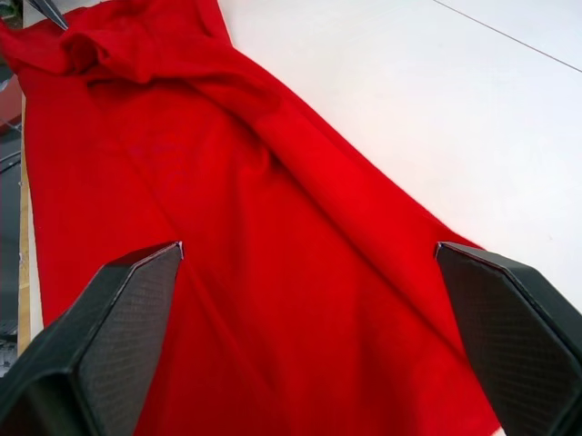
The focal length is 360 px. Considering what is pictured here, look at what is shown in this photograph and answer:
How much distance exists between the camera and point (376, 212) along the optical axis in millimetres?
181

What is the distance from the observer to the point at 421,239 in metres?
0.17

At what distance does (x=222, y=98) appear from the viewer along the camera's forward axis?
248 mm

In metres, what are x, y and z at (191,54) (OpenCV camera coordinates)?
(-0.077, -0.123, 0.272)

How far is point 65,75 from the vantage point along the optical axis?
0.917 feet

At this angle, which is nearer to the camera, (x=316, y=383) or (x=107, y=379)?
(x=107, y=379)

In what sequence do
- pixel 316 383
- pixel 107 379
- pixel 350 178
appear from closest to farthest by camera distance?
pixel 107 379, pixel 316 383, pixel 350 178

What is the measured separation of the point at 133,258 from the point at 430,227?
140 mm

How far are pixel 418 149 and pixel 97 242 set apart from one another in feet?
0.61

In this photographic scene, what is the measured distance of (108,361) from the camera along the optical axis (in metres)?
0.06

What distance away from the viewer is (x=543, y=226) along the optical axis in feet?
0.56

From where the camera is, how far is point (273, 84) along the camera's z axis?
9.80 inches

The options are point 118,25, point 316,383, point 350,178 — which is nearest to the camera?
point 316,383

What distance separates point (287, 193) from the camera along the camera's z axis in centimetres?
20.0

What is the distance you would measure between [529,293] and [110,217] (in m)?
0.19

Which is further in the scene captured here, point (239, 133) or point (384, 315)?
point (239, 133)

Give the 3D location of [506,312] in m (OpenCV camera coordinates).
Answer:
(0.042, 0.019, 0.069)

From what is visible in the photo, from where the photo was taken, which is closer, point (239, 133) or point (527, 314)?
point (527, 314)

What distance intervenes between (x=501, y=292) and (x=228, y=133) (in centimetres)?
19.1

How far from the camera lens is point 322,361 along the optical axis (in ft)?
0.46

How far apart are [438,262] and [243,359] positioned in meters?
0.08

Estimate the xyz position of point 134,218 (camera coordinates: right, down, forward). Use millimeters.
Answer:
(-83, 2, 186)

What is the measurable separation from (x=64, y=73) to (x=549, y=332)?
341 millimetres
